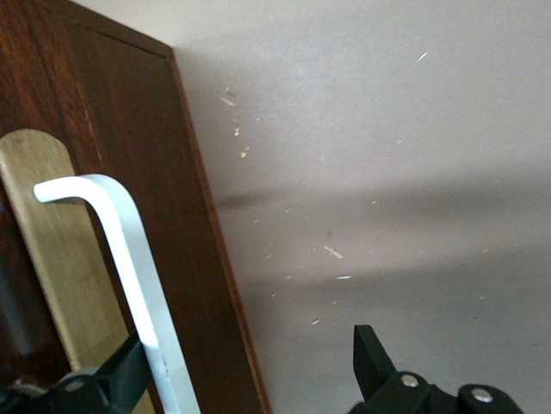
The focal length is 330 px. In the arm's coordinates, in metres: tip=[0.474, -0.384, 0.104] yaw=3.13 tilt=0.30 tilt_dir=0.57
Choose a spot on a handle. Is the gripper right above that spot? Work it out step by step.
Handle: pixel (129, 250)
Spot straight below the gripper: (300, 253)
Offset right in the image ~ -0.038 m
Offset up in the image ~ 0.056 m
Image right, in the arm's axes = (cos(yaw), sin(yaw)) = (cos(3.13), sin(3.13)) = (-1.000, 0.012)
Image up, in the arm's axes = (-sin(yaw), cos(yaw)) = (-0.012, -1.000)
Move = offset right * image right + offset up * image up = -0.038 * (-1.000, 0.012) + 0.056 * (-0.012, -1.000) = (0.037, -0.056) m
Goal = tip + move = (0.474, -0.384) + (0.037, -0.056) = (0.511, -0.440) m
Length of the move = sqrt(0.037**2 + (-0.056)**2) = 0.067 m
Lined up (within 0.02 m)? 0.067 >= 0.02, so no
